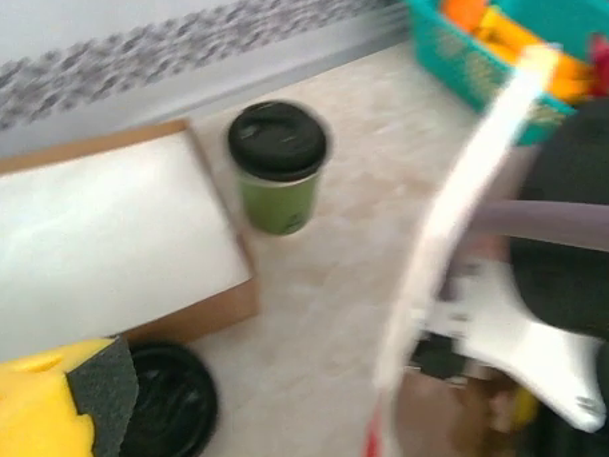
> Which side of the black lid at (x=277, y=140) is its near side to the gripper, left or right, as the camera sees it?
Right.
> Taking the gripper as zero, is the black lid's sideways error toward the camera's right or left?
Left.
